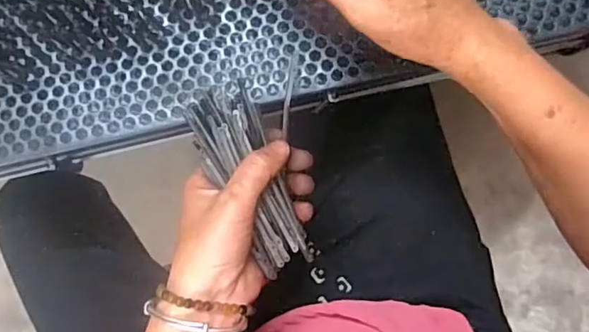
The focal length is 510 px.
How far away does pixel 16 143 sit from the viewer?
0.34 m

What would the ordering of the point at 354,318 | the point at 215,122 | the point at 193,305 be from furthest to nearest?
the point at 354,318 → the point at 215,122 → the point at 193,305

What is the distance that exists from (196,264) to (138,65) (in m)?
0.15

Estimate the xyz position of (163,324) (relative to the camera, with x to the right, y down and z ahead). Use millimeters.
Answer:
(-80, 94, 310)

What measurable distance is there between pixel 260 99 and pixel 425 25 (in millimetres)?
124

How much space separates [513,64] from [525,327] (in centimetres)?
92.3

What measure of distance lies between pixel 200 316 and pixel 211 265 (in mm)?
31

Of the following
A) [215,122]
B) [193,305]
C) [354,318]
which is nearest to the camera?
[193,305]

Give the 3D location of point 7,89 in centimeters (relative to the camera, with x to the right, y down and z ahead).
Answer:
(-21.1, -5.5, 34.6)

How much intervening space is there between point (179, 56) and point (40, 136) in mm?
115

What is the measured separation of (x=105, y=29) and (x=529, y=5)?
0.31 metres

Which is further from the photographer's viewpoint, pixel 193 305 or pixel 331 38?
pixel 331 38

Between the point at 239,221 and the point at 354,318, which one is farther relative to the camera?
the point at 354,318

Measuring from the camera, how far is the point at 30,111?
34.7cm

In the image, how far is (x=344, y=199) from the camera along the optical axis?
499mm

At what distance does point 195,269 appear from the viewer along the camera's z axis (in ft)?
1.00

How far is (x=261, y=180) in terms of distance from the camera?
31.8 cm

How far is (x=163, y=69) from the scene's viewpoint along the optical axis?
0.35 m

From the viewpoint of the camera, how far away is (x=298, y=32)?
0.36m

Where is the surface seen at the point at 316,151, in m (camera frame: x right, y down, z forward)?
(0.019, -0.016, 0.509)

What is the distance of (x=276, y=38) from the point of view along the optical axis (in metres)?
0.36

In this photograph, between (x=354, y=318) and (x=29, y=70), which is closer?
(x=29, y=70)

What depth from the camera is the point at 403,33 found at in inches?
11.37
